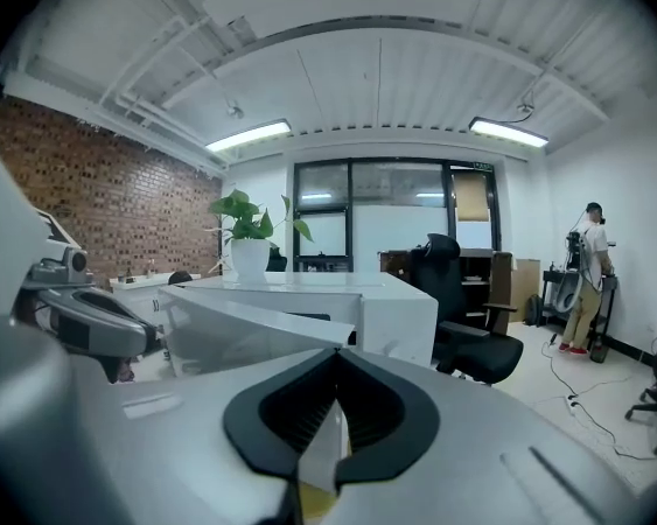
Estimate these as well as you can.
What's the camera's distance to the surface at (472, 203)? Use a full sentence. Answer: The photo places the surface at (472, 203) at a depth of 2.30 m.
Depth-wise, which is further back, the surface at (435, 203) or the surface at (409, 137)? Use a full sentence. Answer: Ranking the surface at (435, 203) and the surface at (409, 137) by depth, the farther comes out as the surface at (435, 203).
For this photo, is the surface at (364, 141) or the surface at (264, 176) closer to the camera? Use a full sentence. Answer: Of the surface at (364, 141) and the surface at (264, 176), the camera is closer to the surface at (364, 141).
How far away does the surface at (437, 232) sit from the point where this was shot? Use a full sentence. Answer: Along the camera's viewing axis, the surface at (437, 232) is 2.51 m out.
What's the depth of the surface at (400, 168) in this frame? Use a full sentence. Answer: From where the picture was taken, the surface at (400, 168) is about 2.57 m away.
Distance, the surface at (264, 176) to the surface at (400, 168)? Use a full sentence. Answer: As the crow flies, the surface at (264, 176) to the surface at (400, 168) is 2.28 m.
